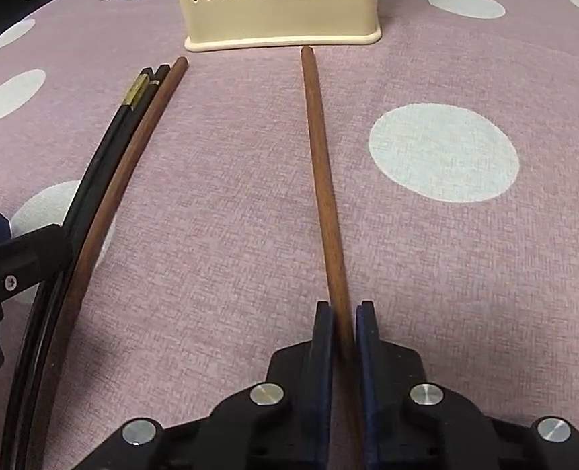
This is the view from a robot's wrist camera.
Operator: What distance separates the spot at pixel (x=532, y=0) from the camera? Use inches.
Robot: It's about 11.6 in away.
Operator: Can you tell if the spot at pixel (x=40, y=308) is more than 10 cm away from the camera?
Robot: yes
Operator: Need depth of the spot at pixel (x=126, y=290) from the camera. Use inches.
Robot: That's 5.8 in.
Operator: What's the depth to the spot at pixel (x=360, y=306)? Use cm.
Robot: It's roughly 12.2 cm from the lens.
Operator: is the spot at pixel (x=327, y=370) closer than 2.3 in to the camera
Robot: no
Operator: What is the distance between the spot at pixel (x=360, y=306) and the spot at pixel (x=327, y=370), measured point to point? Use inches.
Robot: Somewhere around 1.4 in.
